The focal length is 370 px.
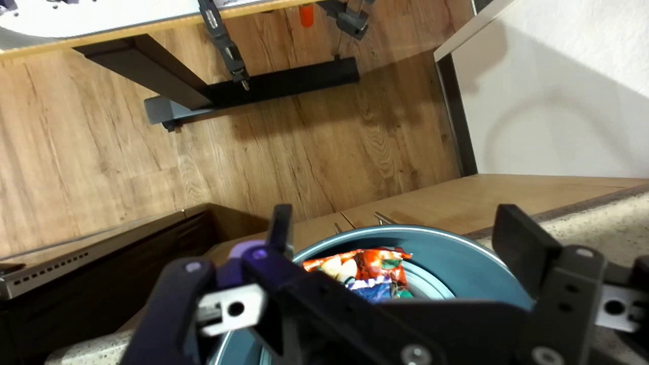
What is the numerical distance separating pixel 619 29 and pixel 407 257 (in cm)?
56.0

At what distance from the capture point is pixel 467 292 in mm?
364

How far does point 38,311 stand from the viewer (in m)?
0.419

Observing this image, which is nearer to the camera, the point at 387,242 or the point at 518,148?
the point at 387,242

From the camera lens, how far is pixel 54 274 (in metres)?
0.459

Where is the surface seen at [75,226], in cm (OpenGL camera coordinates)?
(-83.3, -14.3, -123.7)

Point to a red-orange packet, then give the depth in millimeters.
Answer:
(383, 261), 343 millimeters

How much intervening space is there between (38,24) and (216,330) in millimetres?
443

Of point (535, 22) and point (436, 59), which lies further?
point (436, 59)

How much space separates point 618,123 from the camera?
2.082 ft

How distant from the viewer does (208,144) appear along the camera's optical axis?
1251 millimetres

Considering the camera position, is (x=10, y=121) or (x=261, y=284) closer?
(x=261, y=284)

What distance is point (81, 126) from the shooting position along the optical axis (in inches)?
48.30

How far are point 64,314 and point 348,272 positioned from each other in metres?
0.368

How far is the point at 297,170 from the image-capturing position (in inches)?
49.61

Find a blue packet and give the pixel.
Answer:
(374, 290)

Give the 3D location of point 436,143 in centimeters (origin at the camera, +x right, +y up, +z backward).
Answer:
(37.6, 13.5, -127.0)

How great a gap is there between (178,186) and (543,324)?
1.295 m

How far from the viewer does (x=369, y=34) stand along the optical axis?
49.37 inches
